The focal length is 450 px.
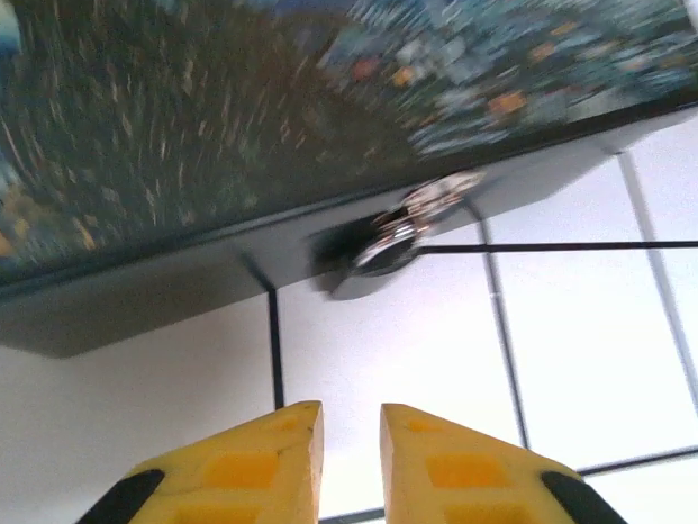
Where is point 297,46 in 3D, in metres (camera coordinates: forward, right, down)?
(0.105, -0.012, -0.051)

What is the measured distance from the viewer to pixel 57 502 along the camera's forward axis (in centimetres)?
13.6

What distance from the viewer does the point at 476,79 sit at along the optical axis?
0.384 ft

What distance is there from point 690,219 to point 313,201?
251 mm

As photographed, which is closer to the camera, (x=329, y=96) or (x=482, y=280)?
(x=329, y=96)

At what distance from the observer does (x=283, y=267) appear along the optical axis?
0.449ft

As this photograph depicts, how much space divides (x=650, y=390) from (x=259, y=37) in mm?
223

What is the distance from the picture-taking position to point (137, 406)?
0.15m

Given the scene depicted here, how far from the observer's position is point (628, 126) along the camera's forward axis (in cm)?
12.9

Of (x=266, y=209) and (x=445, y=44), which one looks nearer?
(x=266, y=209)

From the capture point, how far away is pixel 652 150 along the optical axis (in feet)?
0.84

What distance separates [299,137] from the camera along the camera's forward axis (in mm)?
98

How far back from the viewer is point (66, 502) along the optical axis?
5.39 inches

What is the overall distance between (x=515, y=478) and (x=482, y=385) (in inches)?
5.07

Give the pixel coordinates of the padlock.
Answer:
[409,220]

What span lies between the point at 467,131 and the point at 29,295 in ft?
0.33

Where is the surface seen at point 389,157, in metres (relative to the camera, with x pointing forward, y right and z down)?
(0.103, 0.009, -0.024)
